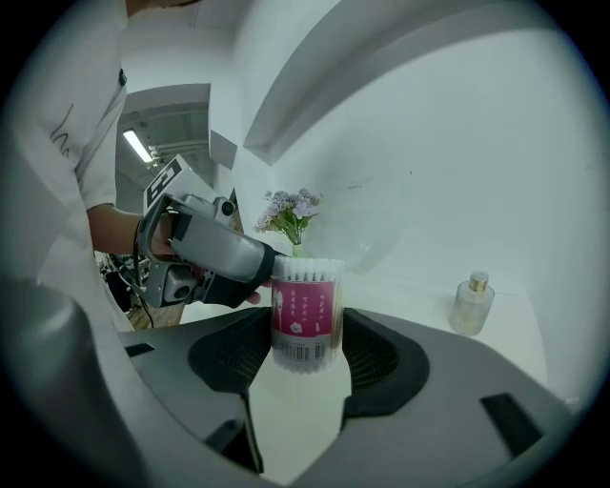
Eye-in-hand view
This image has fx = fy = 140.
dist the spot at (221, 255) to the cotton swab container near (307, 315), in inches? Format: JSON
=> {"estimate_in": 2.3}
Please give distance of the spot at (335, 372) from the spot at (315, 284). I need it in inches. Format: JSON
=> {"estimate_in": 8.1}
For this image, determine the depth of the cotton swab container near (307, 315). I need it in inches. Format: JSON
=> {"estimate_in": 3.0}
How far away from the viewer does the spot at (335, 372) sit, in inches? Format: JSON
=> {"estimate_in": 6.9}
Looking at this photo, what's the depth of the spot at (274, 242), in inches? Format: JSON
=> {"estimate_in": 35.8}
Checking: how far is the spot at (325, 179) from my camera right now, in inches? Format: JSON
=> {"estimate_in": 20.5}
